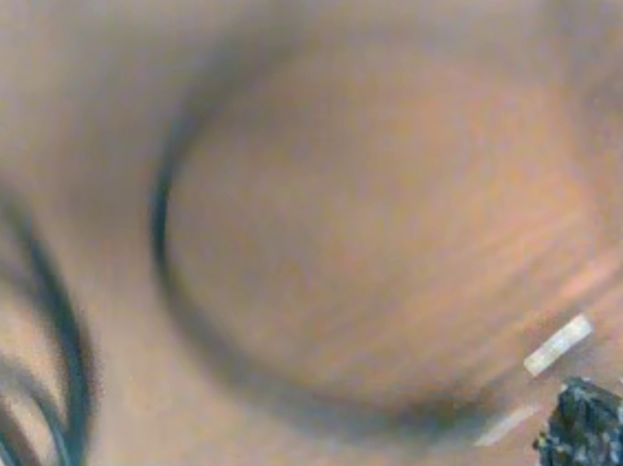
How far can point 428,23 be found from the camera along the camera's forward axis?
294mm

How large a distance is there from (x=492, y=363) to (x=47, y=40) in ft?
0.651

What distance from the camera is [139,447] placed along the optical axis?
9.00 inches

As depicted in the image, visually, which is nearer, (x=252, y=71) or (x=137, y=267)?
(x=137, y=267)

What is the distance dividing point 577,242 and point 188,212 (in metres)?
0.142

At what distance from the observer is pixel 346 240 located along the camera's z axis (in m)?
0.263

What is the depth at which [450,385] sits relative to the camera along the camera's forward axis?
0.259 m

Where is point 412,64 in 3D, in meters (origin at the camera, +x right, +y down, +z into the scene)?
(0.038, -0.065, 0.288)

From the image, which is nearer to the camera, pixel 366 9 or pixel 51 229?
pixel 51 229

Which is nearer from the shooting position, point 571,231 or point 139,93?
point 139,93

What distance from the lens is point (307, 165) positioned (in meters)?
0.267

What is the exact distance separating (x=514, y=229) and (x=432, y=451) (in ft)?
0.281

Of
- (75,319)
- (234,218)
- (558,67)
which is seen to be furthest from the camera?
(558,67)

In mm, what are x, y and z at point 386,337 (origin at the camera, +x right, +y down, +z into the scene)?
(24, 36, 258)

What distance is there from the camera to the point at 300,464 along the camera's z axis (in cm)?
24.0

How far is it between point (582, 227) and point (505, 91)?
2.30 inches

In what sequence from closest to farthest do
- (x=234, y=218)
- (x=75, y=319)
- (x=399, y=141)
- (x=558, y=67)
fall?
(x=75, y=319), (x=234, y=218), (x=399, y=141), (x=558, y=67)

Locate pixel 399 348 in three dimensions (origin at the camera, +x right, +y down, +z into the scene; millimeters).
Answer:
(29, 40, 258)

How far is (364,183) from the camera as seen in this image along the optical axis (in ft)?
0.887

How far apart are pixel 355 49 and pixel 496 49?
0.056 m

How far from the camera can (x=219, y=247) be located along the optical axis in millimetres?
251

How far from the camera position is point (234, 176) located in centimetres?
25.9
